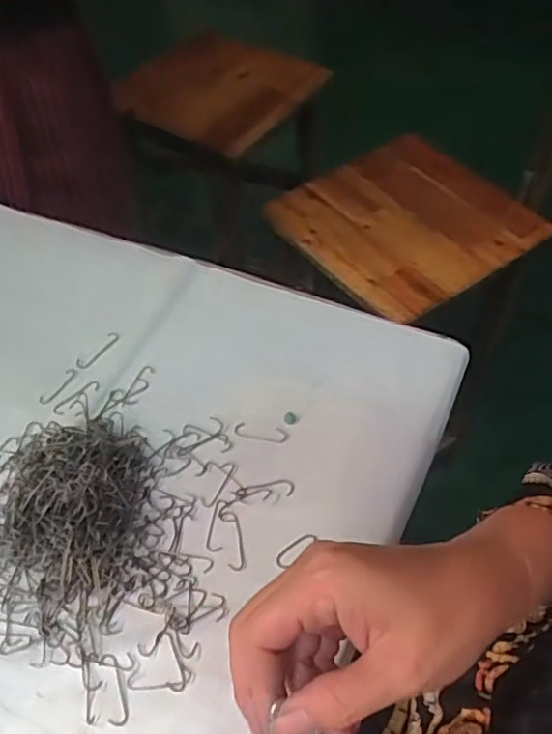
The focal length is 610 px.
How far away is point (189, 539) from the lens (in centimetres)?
42.3

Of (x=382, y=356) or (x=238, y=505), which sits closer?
(x=238, y=505)

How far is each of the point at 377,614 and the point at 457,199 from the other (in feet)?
2.740

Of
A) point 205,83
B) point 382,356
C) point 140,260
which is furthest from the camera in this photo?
point 205,83

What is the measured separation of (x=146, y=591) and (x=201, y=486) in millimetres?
91

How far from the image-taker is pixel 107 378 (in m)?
0.524

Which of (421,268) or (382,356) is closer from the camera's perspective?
(382,356)

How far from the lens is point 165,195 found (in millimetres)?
1436

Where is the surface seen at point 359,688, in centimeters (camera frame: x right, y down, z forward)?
(3.1, 11.7, 20.5)

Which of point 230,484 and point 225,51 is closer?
point 230,484

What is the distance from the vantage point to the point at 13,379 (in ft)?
1.746

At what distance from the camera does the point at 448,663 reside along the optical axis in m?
0.210

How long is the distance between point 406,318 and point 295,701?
663 millimetres

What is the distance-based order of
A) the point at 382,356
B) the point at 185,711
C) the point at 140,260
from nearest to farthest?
the point at 185,711, the point at 382,356, the point at 140,260

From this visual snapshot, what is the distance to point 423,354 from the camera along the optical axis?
0.546 meters

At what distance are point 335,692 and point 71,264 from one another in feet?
1.674

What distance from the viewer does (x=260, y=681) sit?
0.214 m

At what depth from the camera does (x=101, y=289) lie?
0.597 metres

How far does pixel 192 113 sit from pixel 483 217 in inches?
20.64

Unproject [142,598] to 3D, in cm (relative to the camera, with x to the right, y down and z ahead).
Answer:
(-9.2, 16.0, 39.4)

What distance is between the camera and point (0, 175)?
796 mm

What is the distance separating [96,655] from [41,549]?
84 mm

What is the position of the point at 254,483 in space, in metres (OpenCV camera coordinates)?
(-0.017, 0.091, 0.455)
